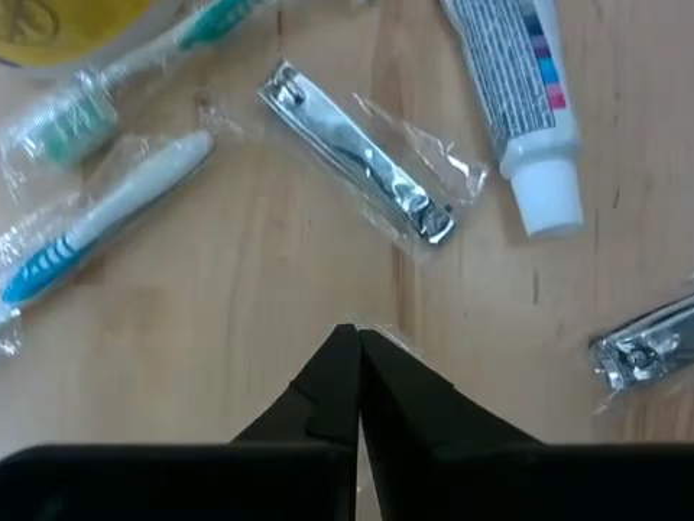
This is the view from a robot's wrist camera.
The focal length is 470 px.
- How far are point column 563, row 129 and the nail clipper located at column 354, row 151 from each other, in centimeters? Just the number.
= 6.1
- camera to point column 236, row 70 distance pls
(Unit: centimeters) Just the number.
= 16.6
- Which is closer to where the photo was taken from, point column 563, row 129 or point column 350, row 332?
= point column 350, row 332
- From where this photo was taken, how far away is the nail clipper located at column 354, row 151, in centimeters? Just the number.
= 15.3
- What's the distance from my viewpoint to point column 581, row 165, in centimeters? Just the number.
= 15.0
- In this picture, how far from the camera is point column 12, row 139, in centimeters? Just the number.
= 17.3
